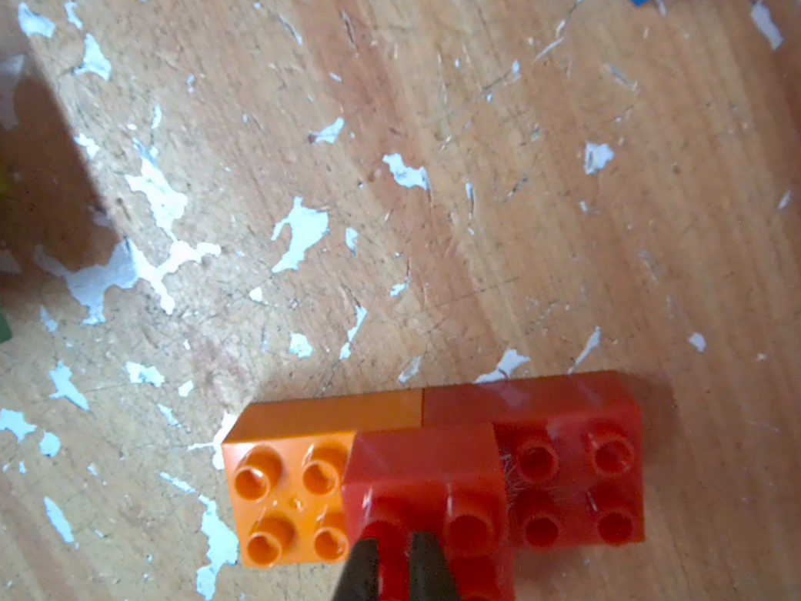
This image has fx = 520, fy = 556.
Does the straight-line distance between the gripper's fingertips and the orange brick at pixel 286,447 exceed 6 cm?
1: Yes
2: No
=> 2
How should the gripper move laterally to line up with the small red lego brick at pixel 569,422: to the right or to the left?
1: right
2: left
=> 1
